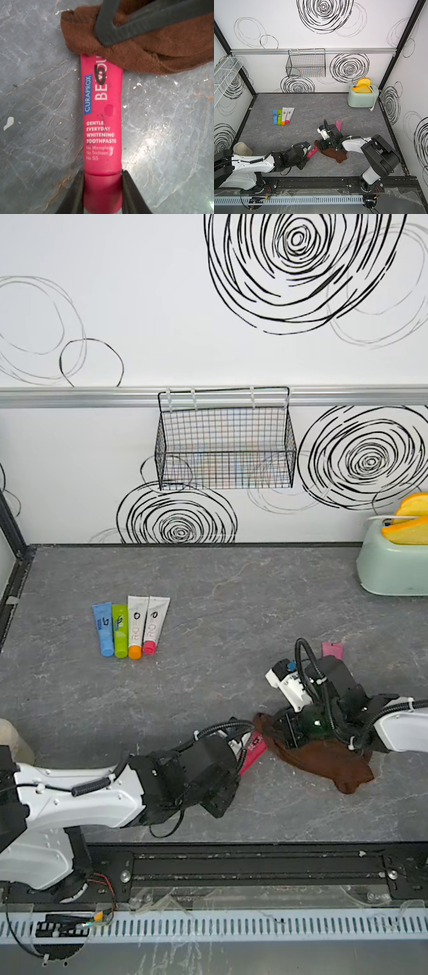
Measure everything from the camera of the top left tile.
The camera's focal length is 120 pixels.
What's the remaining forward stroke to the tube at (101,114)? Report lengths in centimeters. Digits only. 1.4
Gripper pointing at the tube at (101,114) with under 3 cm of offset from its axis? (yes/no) No.
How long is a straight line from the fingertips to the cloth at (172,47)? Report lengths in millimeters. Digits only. 111
